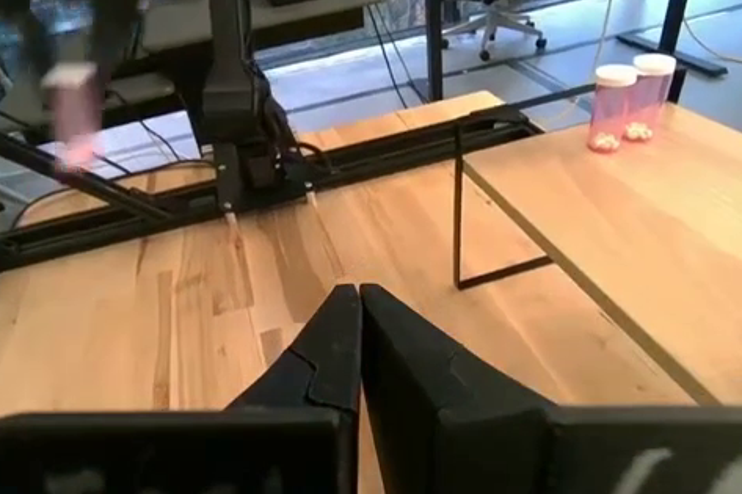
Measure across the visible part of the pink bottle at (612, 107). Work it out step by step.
Actual span: about 6.6 cm
Edge pixels: (607, 153), (617, 64)
Span in pixels = sqrt((617 - 607)^2 + (153 - 64)^2) = 90 px
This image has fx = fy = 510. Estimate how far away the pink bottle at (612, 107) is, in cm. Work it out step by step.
Depth = focal length * actual span / span in pixels = 510 * 6.6 / 90 = 37.4 cm
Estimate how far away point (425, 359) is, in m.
0.070
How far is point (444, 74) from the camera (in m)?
3.045
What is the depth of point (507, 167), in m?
0.394
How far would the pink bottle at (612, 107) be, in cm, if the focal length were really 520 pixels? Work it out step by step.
Depth = focal length * actual span / span in pixels = 520 * 6.6 / 90 = 38.1 cm
